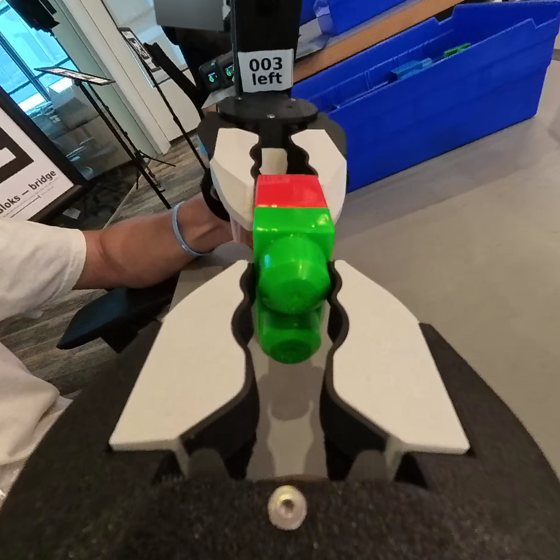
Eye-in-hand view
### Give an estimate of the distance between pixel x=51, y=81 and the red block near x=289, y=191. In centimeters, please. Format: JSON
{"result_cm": 507.0}

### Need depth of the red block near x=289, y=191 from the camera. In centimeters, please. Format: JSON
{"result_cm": 14.4}

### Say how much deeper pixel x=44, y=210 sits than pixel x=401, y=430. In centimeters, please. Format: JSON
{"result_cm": 56.4}

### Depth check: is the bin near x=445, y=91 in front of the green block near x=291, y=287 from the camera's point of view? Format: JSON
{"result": false}

